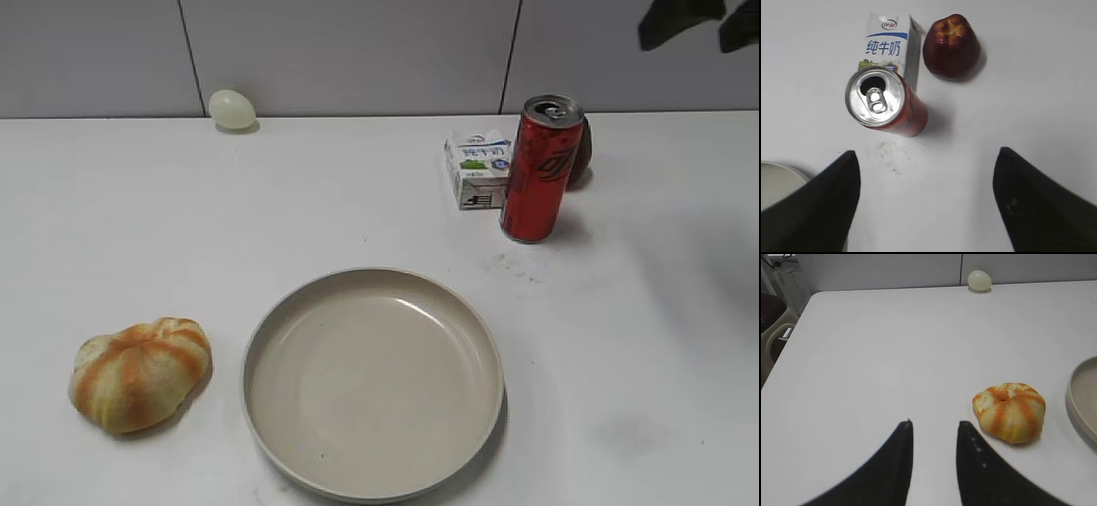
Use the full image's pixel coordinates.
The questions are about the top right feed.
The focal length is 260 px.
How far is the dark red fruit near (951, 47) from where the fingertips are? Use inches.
8
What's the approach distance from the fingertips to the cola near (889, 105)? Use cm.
10
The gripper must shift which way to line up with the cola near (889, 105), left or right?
left
